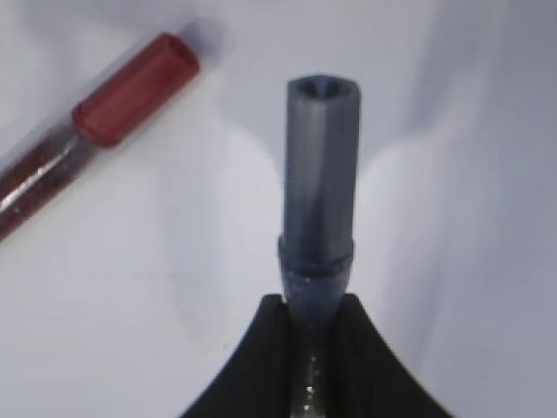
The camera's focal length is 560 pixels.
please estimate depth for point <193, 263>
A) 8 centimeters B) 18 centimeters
B
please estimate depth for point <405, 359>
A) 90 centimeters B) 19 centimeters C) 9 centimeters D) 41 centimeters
B
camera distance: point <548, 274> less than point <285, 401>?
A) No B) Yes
A
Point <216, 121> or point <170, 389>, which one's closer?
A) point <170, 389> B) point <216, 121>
B
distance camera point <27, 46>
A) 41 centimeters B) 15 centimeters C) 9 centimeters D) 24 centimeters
B
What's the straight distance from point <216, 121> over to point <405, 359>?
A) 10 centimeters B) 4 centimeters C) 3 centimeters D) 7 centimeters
A
